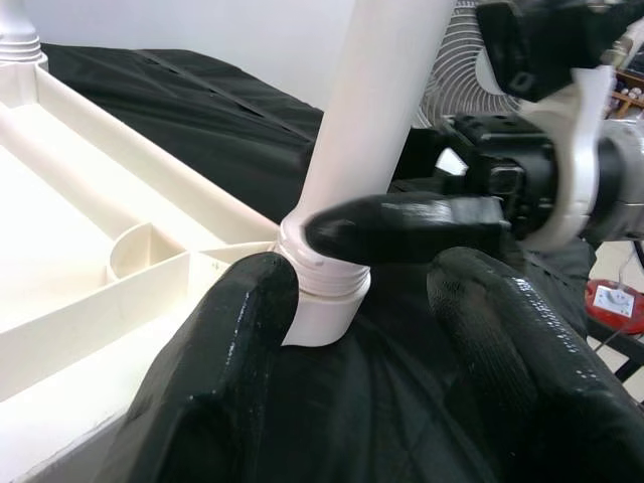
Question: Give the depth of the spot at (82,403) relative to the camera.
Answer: Roughly 125 mm.

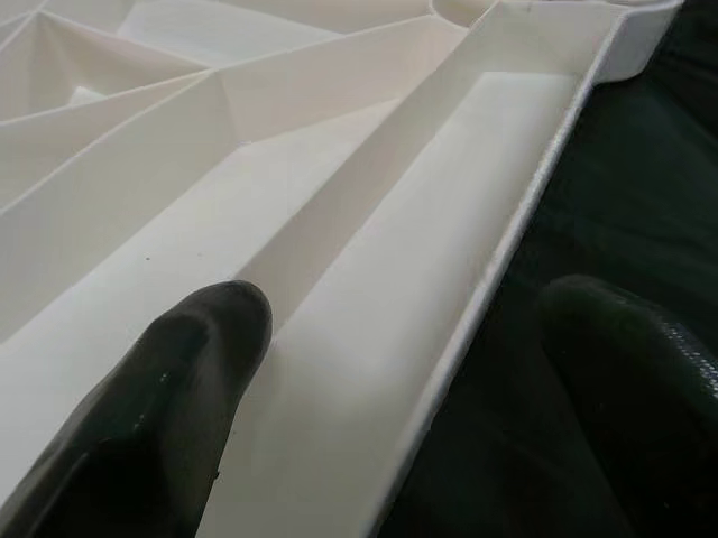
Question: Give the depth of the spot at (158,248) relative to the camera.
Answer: Roughly 144 mm.

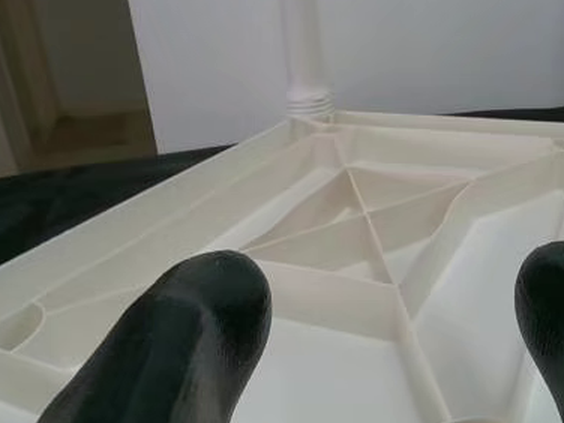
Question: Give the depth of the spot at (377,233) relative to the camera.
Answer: Roughly 354 mm.

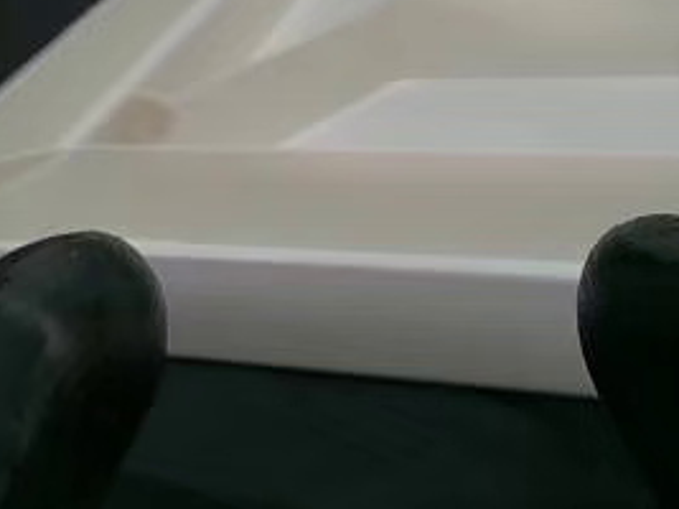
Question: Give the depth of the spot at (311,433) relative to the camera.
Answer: Roughly 209 mm.

